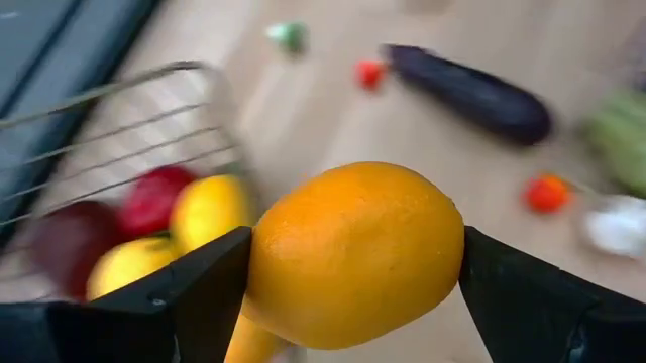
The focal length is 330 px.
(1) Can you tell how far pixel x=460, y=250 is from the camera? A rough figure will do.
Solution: approx. 0.10 m
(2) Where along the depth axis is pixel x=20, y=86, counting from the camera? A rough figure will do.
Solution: approx. 0.34 m
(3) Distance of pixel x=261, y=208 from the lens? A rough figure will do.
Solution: approx. 0.30 m
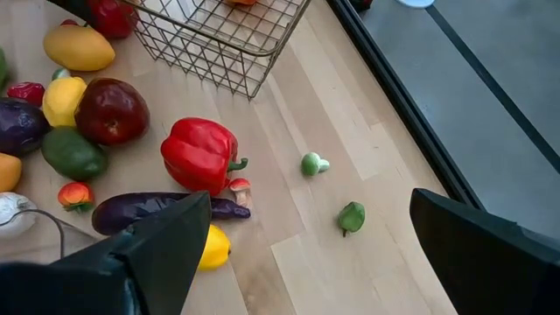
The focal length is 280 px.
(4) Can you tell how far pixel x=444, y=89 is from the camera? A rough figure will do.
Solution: approx. 1.45 m
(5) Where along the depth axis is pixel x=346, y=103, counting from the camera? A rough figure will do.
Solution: approx. 0.41 m
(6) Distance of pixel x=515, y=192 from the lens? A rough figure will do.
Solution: approx. 1.27 m
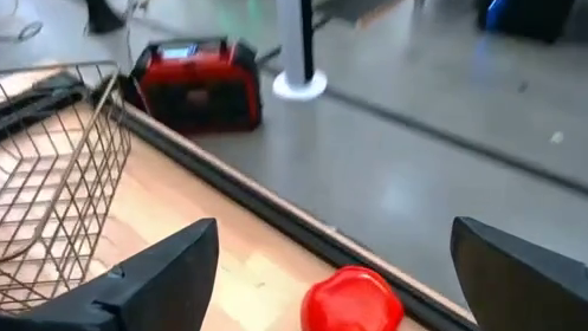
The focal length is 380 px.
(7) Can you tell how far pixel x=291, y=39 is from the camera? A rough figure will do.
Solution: approx. 1.85 m
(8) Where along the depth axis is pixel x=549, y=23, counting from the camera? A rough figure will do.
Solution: approx. 2.17 m
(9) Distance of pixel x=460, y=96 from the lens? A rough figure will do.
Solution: approx. 1.90 m
